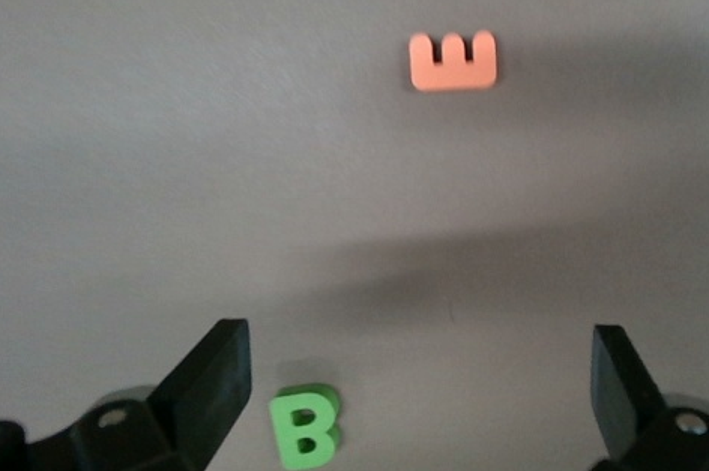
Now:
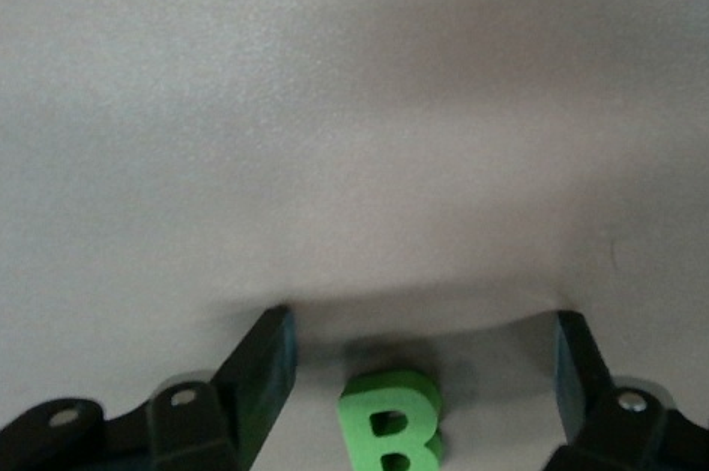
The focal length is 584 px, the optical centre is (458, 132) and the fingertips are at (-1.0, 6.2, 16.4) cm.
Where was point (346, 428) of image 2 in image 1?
[275, 419]
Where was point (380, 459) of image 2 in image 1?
[297, 442]
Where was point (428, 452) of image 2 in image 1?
[328, 437]
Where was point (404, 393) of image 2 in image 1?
[314, 397]
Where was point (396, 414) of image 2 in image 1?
[308, 411]
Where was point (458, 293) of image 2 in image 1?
[353, 333]
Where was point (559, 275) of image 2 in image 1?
[418, 323]
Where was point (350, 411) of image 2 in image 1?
[279, 408]
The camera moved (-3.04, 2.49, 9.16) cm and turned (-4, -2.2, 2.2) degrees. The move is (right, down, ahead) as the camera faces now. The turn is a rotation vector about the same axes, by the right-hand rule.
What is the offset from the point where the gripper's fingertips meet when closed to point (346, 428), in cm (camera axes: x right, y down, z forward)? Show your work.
Same point in image 1: (275, 419)
Lens distortion: small
Without the rotation = (275, 419) rotated by (4, 2.2, -2.2) degrees = (314, 373)
Disparity in y = 373 − 428 = -55 px
Pixels from centre = 373 − 132 = 241 px
Depth = (focal length × move down − pixels from centre × move ahead) ÷ disparity = (584 × 2.49 − 241 × 9.16) ÷ (-55) = (1454.16 − 2207.56) ÷ (-55) = -753.4 ÷ (-55) = 13.7 cm
Right of the camera = (x − centre x) × depth ÷ focal length = (346 − 458) × 13.7 ÷ 584 = -2.6 cm
Down from the camera = (y − centre y) × depth ÷ focal length = (428 − 132) × 13.7 ÷ 584 = 6.9 cm
Offset = (right, down, depth) − fingertips = (-2.6, 6.9, 13.7) − (-1.0, 6.2, 16.4) = (-1.6, 0.7, -2.7) cm
Between the fingers? maybe
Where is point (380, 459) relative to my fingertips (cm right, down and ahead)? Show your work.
Same point in image 1: (297, 442)
Lens distortion: small
Without the rotation = (297, 442) rotated by (4, 2.2, -2.2) degrees = (337, 394)
Disparity in y = 394 − 459 = -65 px
Pixels from centre = 394 − 132 = 262 px
Depth = (focal length × move down − pixels from centre × move ahead) ÷ disparity = (584 × 2.49 − 262 × 9.16) ÷ (-65) = (1454.16 − 2399.92) ÷ (-65) = -945.76 ÷ (-65) = 14.6 cm
Right of the camera = (x − centre x) × depth ÷ focal length = (380 − 458) × 14.6 ÷ 584 = -1.9 cm
Down from the camera = (y − centre y) × depth ÷ focal length = (459 − 132) × 14.6 ÷ 584 = 8.2 cm
Offset = (right, down, depth) − fingertips = (-1.9, 8.2, 14.6) − (-1.0, 6.2, 16.4) = (-0.9, 2.0, -1.8) cm
Between the fingers? no
